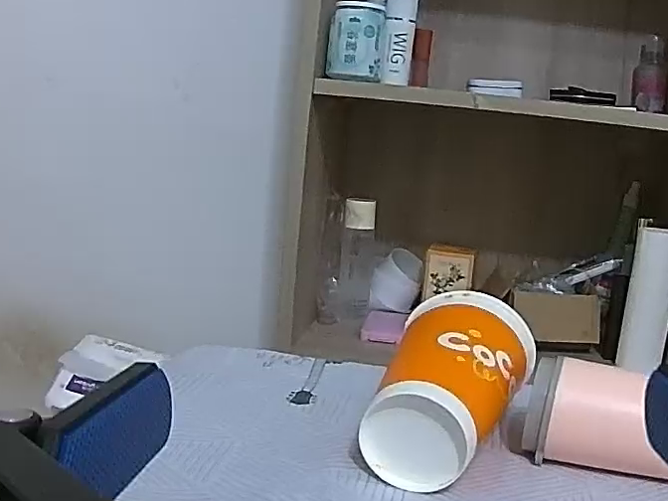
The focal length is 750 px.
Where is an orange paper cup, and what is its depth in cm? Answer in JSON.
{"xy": [465, 357], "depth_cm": 42.1}
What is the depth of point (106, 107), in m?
1.25
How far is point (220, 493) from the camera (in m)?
0.35
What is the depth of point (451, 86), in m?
1.11
